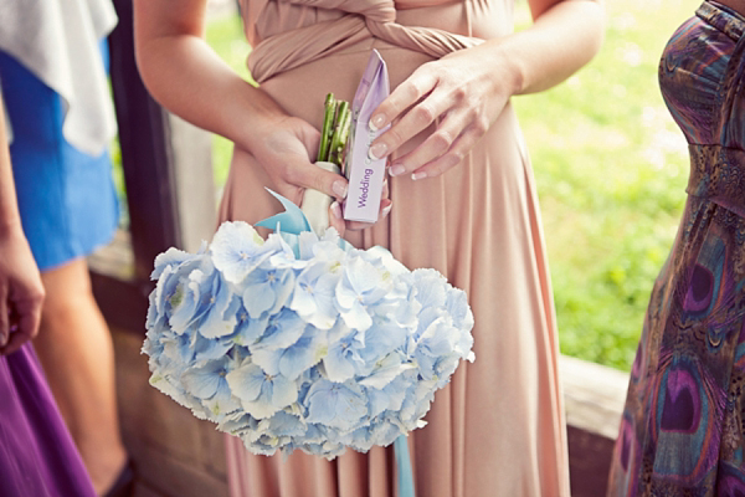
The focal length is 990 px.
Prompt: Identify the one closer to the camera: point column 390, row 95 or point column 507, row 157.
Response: point column 390, row 95

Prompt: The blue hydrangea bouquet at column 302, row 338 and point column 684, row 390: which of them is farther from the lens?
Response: point column 684, row 390

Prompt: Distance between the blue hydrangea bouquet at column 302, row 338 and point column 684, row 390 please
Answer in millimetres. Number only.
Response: 384

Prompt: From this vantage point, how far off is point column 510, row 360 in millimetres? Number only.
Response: 995

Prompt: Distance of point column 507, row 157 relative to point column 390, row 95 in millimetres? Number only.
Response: 184

